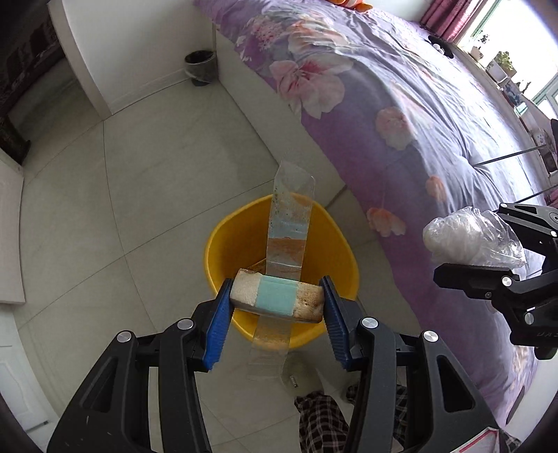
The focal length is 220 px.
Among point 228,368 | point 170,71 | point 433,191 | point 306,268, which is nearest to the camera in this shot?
point 433,191

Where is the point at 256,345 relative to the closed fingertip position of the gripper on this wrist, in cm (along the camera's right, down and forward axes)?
(-1.2, 3.2, -2.0)

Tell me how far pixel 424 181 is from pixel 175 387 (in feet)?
1.165

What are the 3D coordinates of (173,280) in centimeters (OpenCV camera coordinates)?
(-33.4, 16.3, 61.3)

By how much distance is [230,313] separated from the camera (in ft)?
0.332

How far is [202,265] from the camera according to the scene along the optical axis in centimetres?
64.2

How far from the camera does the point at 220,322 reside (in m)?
0.084

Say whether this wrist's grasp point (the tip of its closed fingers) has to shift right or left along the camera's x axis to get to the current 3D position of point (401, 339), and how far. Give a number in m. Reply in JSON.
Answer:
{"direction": "right", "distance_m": 0.050}

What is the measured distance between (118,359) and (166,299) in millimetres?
647

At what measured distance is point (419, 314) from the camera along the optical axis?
12.69 inches

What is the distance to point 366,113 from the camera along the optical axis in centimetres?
30.1

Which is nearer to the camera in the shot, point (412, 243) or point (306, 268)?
point (412, 243)

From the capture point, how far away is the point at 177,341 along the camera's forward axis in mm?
63

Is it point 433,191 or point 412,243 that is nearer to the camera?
point 433,191

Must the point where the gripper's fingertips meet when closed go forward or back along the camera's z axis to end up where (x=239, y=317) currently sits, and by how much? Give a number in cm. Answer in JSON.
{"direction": "forward", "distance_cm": 17.6}

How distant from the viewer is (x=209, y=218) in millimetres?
686

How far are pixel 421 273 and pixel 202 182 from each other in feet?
2.309

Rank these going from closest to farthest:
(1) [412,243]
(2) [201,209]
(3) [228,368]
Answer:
(1) [412,243]
(3) [228,368]
(2) [201,209]

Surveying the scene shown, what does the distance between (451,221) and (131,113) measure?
1.207 meters

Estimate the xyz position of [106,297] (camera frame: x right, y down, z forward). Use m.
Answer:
(-0.609, 0.240, 0.549)

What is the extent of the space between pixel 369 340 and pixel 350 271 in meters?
0.268

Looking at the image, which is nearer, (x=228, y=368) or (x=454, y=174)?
(x=454, y=174)

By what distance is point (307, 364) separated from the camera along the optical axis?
57.9cm

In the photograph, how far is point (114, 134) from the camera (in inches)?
28.26

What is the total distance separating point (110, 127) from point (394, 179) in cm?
118.5

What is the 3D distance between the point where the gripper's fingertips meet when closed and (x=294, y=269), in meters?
0.014

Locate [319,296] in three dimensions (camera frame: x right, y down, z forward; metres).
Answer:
(0.021, 0.034, 0.102)
